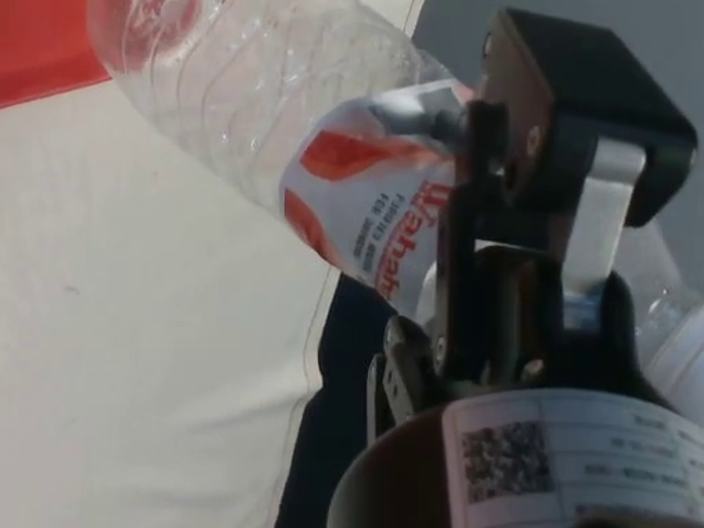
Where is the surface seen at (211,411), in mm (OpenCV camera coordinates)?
(-126, 133, 759)

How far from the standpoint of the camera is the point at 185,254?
597mm

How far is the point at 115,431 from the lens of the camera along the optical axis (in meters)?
0.666

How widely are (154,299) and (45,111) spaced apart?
191 millimetres

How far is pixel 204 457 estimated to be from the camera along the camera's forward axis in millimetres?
804

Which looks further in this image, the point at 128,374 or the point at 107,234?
the point at 128,374

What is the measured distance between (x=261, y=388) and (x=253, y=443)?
0.096 m

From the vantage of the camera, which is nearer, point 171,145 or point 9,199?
point 9,199

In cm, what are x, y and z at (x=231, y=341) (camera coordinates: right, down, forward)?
(-10.2, 6.5, 70.9)

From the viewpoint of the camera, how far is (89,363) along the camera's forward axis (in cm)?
59.2

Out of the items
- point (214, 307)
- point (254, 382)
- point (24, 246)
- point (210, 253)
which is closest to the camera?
point (24, 246)

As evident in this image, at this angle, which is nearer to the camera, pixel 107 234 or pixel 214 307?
pixel 107 234

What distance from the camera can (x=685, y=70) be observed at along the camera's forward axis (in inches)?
43.67

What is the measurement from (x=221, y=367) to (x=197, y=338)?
6.3cm

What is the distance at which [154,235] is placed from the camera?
559mm

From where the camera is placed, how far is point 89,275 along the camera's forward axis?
0.539 m

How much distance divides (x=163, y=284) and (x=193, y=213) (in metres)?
0.060

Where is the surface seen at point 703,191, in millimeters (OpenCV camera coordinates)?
(475, -98, 1151)

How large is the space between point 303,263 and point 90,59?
1.041ft

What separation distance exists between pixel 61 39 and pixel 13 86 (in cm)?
3.4

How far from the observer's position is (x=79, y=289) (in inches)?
21.23

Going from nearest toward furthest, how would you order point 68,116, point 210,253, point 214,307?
point 68,116 → point 210,253 → point 214,307

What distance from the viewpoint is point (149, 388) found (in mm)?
664
